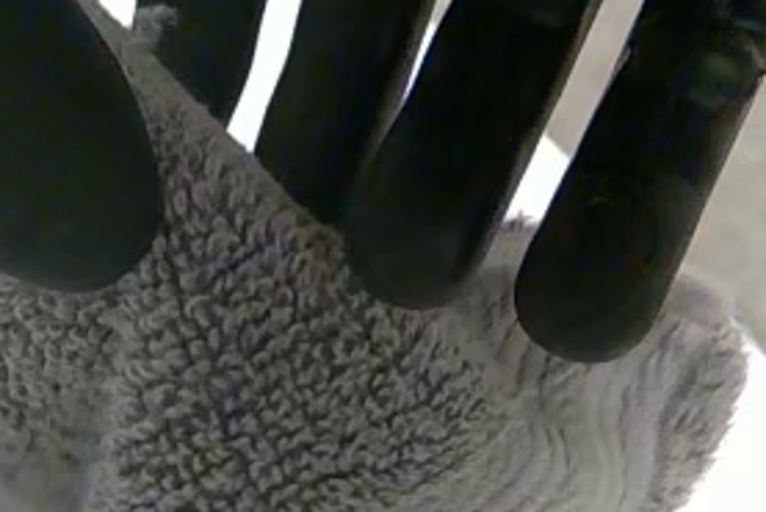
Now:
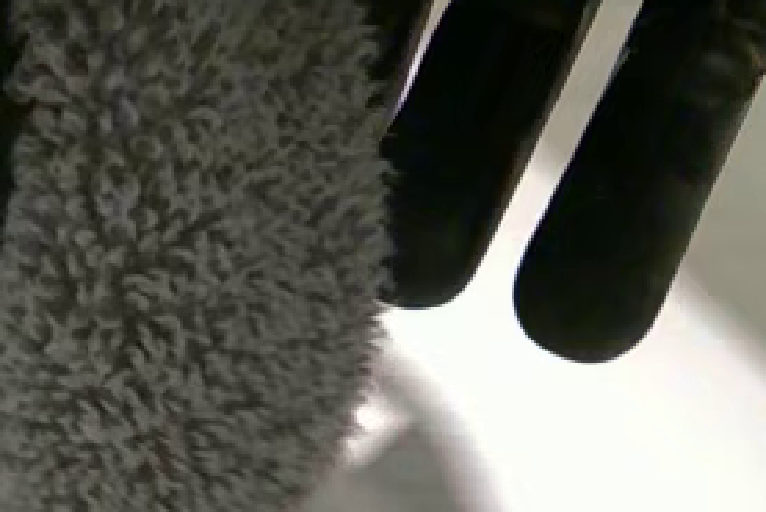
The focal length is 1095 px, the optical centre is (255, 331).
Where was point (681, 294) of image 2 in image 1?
hidden
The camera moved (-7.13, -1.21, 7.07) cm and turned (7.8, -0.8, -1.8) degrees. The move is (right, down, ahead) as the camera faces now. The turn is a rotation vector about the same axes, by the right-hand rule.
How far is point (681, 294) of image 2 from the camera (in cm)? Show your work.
In image 1: hidden, so can't triangulate
Estimated depth: about 61.9 cm
